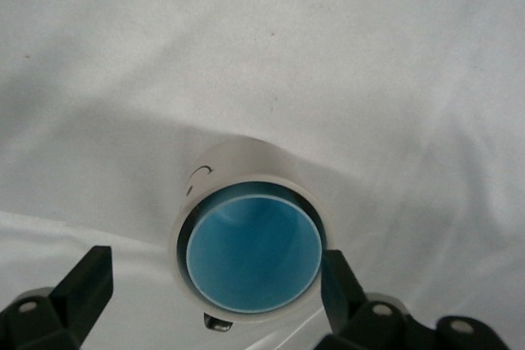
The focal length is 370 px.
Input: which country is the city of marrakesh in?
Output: morocco
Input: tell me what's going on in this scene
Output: a round, pale container-like object with a blue inside sits on a wrinkled whitish surface that looks like cloth. two black gripper fingers reach in from the bottom, one on either side of it.
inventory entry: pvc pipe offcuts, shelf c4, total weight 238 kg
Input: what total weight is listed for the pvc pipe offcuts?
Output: the listed total weight is 238 kg.
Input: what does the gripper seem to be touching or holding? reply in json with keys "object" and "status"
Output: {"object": "round pale object with a blue inside", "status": "right finger at or very near its rim, not clearly gripped"}
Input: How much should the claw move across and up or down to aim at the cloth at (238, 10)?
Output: Right: 0.8 centimeters, then up: 13.5 centimeters.
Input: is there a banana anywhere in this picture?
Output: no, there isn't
